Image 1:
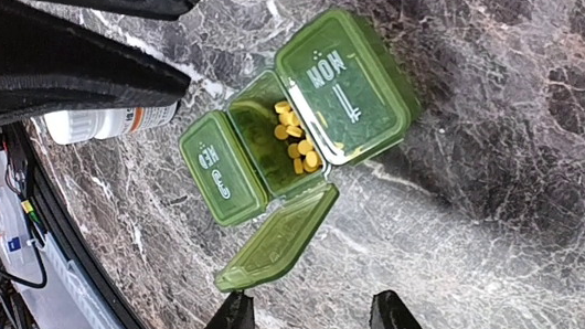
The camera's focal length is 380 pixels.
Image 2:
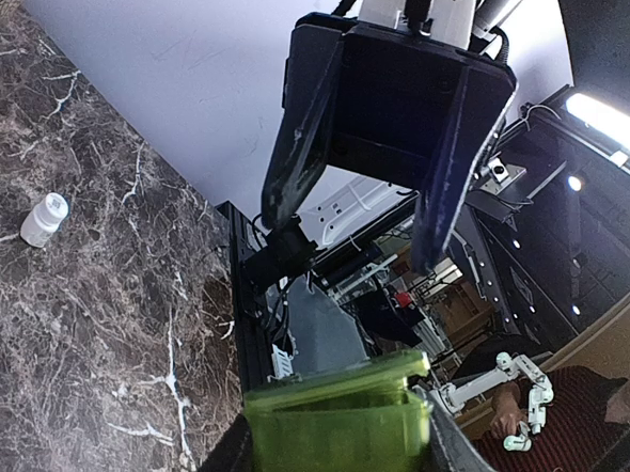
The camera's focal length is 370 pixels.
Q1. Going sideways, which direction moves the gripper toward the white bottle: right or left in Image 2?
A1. Left

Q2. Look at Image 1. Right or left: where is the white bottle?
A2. Left

